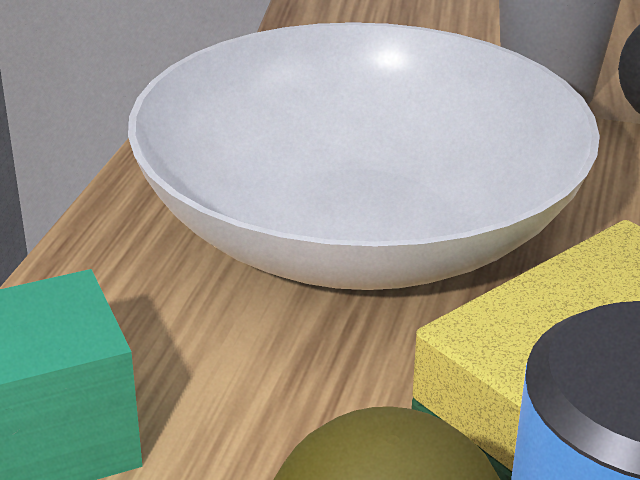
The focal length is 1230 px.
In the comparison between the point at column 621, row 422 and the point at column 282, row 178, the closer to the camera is the point at column 621, row 422.
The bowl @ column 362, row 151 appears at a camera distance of 569 mm.
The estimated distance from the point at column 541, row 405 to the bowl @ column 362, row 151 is 344 mm.
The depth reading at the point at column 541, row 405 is 234 mm.
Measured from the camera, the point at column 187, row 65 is 543 mm away.
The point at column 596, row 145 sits 482 mm from the camera.
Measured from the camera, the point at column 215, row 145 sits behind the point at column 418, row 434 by 226 mm.
